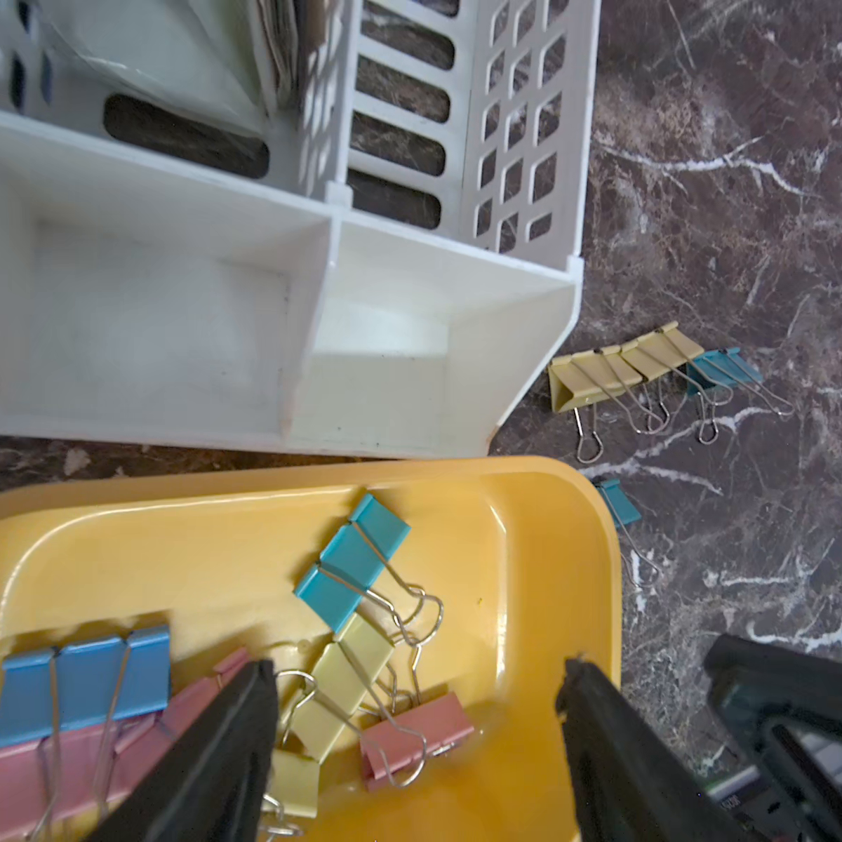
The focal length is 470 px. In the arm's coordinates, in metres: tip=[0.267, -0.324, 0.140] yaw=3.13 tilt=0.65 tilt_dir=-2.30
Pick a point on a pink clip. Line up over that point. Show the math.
Pink clip: pixel (441, 720)
Going straight down, the gripper lands at: (293, 548)
Offset right in the picture ≈ 0.067 m
Offset up in the picture ≈ -0.082 m
Picture right, in the arm's axes = (cos(yaw), sin(yaw)) = (cos(3.13), sin(3.13)) = (-1.000, 0.012)
Picture up, in the arm's axes = (-sin(yaw), cos(yaw)) = (-0.012, -1.000)
Move = offset right * picture right + offset up * picture up = 0.067 * (-1.000, 0.012) + (-0.082) * (-0.012, -1.000) = (-0.066, 0.083) m
New position = tip + move = (0.267, -0.324) + (-0.066, 0.083) = (0.201, -0.241) m
Length of the move = sqrt((-0.066)^2 + 0.083^2) = 0.106 m
Already lined up (within 0.02 m)? 0.106 >= 0.02, so no
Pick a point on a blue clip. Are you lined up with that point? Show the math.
Blue clip: pixel (24, 697)
Going straight down, the gripper lands at: (293, 548)
Offset right in the picture ≈ -0.090 m
Offset up in the picture ≈ -0.036 m
Picture right, in the arm's axes = (cos(yaw), sin(yaw)) = (cos(3.13), sin(3.13)) = (-1.000, 0.012)
Picture up, in the arm's axes = (-sin(yaw), cos(yaw)) = (-0.012, -1.000)
Move = offset right * picture right + offset up * picture up = -0.090 * (-1.000, 0.012) + (-0.036) * (-0.012, -1.000) = (0.090, 0.035) m
New position = tip + move = (0.267, -0.324) + (0.090, 0.035) = (0.357, -0.289) m
Length of the move = sqrt(0.090^2 + 0.035^2) = 0.097 m
Lined up (within 0.02 m)? 0.097 >= 0.02, so no
